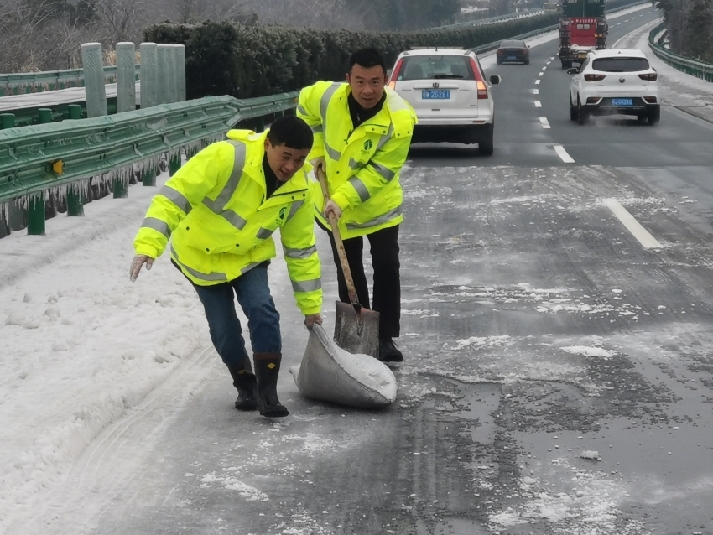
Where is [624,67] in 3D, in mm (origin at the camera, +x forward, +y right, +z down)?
(23906, 5523, -4123)

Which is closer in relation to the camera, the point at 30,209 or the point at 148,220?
the point at 148,220

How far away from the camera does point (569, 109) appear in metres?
28.8

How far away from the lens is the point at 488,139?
17.0 meters

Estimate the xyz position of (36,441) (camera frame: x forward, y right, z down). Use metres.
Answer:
(4.57, -1.26, 0.69)

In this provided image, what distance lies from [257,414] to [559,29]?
53780mm

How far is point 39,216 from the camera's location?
31.0ft

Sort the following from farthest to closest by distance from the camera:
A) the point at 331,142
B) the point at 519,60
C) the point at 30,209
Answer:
the point at 519,60
the point at 30,209
the point at 331,142

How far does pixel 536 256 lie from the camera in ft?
30.6

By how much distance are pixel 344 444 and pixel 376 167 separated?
1637 mm

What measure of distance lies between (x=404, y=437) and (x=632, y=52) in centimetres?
2088

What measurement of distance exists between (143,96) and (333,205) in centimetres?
944

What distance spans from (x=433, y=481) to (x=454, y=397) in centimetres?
121

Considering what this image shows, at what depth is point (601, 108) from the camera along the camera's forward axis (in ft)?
77.7

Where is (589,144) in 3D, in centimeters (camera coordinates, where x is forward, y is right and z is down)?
(1906, 383, -202)

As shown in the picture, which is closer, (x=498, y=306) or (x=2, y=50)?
(x=498, y=306)

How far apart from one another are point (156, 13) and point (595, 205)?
60894 millimetres

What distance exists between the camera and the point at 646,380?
18.6 ft

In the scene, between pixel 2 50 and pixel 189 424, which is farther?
pixel 2 50

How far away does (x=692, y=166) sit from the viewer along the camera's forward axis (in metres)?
15.5

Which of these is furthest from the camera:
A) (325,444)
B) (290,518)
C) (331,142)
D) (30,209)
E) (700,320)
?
(30,209)

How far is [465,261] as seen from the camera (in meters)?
9.14

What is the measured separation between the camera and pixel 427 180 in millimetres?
14414
